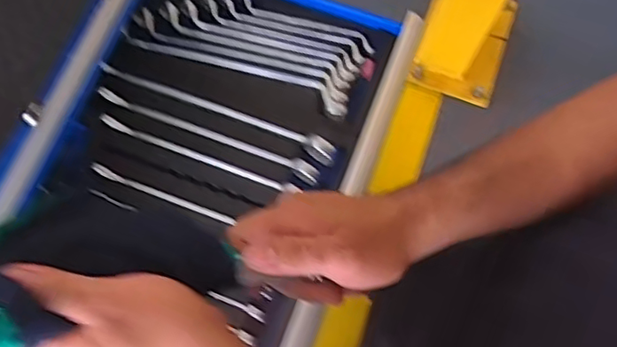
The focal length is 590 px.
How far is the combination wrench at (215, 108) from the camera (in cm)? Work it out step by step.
Edges: (100, 66), (304, 142)
True span parallel to the image plane ≈ 25.7 cm
Span in pixels = sqrt((304 - 100)^2 + (142 - 66)^2) = 218 px
Depth = focal length * true span / span in pixels = 590 * 25.7 / 218 = 69.6 cm
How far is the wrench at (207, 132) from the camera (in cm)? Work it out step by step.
Edges: (100, 92), (290, 166)
True span parallel to the image plane ≈ 23.8 cm
Span in pixels = sqrt((290 - 100)^2 + (166 - 92)^2) = 204 px
Depth = focal length * true span / span in pixels = 590 * 23.8 / 204 = 68.8 cm
